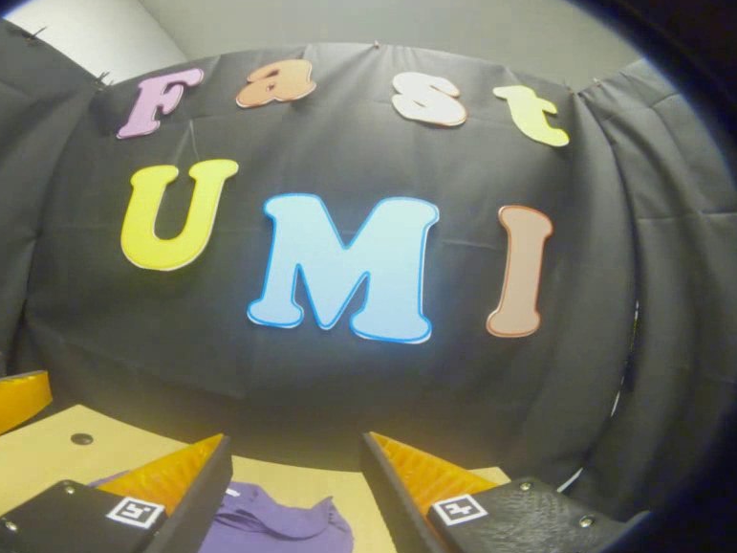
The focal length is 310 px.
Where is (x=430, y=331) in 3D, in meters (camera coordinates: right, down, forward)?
(0.116, 0.110, 0.543)

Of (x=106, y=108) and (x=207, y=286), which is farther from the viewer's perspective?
(x=106, y=108)

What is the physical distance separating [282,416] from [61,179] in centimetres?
106.4

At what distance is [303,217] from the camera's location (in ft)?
1.919

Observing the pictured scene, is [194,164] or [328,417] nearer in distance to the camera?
[328,417]

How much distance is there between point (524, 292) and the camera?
56.3 cm

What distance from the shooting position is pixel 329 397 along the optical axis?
1.749ft

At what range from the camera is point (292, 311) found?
55.2 cm

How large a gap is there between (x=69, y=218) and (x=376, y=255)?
86.1 cm

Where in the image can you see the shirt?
[273, 549]

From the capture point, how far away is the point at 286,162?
2.020 feet

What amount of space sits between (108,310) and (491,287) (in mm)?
845

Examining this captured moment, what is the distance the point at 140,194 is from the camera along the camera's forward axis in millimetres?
579

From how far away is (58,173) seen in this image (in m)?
0.562

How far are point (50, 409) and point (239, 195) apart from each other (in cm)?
84.3

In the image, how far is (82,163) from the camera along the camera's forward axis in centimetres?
57.8

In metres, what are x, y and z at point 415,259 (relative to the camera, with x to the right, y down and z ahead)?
(0.086, -0.035, 0.555)

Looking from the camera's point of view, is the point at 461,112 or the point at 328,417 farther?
the point at 461,112
